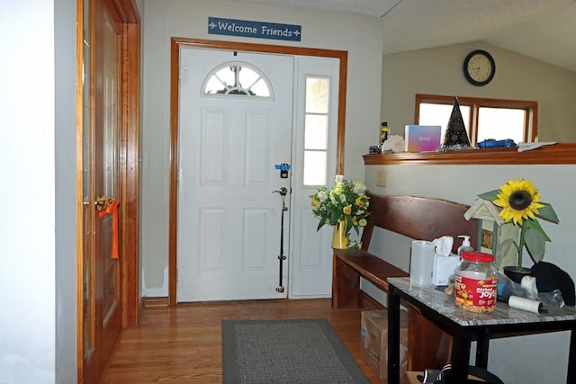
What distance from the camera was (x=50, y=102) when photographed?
45.4 inches

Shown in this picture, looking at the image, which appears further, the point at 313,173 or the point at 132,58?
the point at 313,173

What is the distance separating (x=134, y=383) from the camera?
2.15 metres

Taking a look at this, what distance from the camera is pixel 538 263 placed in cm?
158

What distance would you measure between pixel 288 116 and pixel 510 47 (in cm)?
388

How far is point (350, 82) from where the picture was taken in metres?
3.49

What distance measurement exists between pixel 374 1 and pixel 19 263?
9.86ft

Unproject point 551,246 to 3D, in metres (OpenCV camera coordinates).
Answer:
(1.10, 0.23, 1.72)

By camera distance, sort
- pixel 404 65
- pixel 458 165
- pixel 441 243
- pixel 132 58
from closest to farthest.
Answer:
pixel 441 243 → pixel 458 165 → pixel 132 58 → pixel 404 65

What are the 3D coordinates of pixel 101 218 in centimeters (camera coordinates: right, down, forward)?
(-97, 14, 214)

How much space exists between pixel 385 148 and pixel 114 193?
6.47 feet

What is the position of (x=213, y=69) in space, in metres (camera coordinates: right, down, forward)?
(-0.59, -0.97, 3.27)

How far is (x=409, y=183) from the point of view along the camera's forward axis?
111 inches

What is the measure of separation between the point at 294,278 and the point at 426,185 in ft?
4.77

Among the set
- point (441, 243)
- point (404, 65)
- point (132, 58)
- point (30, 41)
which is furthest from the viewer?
point (404, 65)

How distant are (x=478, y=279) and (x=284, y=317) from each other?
1.93 m

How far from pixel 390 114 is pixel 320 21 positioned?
2157mm

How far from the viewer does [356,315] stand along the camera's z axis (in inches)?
127

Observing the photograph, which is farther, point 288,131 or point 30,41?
point 288,131

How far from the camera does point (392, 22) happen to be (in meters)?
3.98

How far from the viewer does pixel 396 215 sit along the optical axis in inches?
114

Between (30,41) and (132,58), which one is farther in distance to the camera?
(132,58)

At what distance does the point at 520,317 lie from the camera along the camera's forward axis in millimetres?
1395
